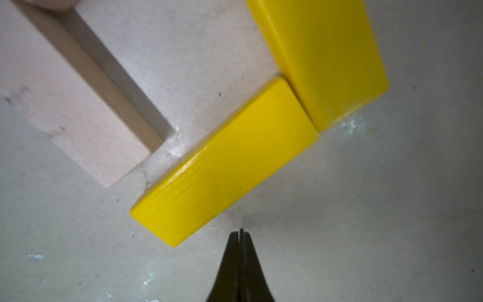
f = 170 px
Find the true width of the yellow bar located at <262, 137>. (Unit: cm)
Looks like 2.8 centimetres.
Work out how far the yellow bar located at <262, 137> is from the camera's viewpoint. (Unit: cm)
About 7.0 centimetres.
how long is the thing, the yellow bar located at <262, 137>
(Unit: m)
My estimate is 0.089 metres.
